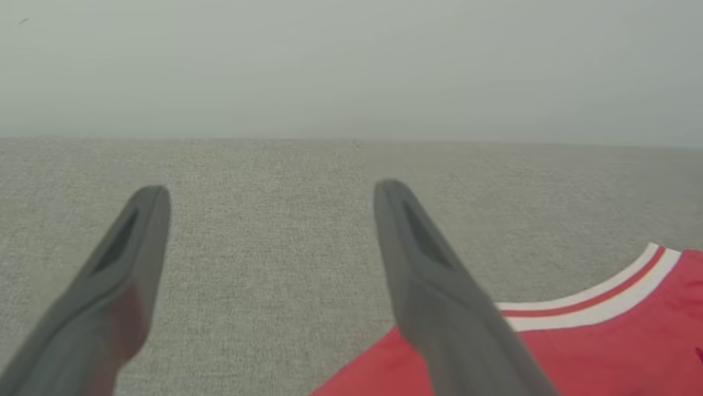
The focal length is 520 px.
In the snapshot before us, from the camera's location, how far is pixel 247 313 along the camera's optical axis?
0.791ft

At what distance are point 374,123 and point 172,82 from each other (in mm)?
221

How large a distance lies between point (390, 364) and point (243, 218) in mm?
128

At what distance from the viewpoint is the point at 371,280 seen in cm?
26.9

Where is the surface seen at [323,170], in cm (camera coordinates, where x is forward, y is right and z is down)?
(36.0, -2.0, -1.9)

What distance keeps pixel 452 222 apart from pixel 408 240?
23.8cm

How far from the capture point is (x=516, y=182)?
37.6 centimetres

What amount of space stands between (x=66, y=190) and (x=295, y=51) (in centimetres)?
28.0

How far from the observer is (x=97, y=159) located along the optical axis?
13.60 inches

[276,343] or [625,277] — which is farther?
[625,277]

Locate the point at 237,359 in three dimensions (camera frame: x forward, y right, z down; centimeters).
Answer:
(22.1, -4.9, 6.8)

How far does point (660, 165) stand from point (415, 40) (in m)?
0.244

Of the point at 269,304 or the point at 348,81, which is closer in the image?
the point at 269,304

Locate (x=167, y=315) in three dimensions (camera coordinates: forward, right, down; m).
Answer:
(0.234, -0.085, 0.054)

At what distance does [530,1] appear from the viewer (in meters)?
0.529

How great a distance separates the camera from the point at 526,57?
563 millimetres

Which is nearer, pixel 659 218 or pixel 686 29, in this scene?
pixel 659 218

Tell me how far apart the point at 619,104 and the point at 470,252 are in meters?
0.425

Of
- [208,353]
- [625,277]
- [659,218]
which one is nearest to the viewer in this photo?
[208,353]

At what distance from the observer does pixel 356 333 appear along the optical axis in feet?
0.788

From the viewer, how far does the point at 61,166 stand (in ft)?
1.092

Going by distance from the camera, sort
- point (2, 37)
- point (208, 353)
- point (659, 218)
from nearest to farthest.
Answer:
point (208, 353) → point (659, 218) → point (2, 37)

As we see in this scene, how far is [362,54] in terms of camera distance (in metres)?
0.528
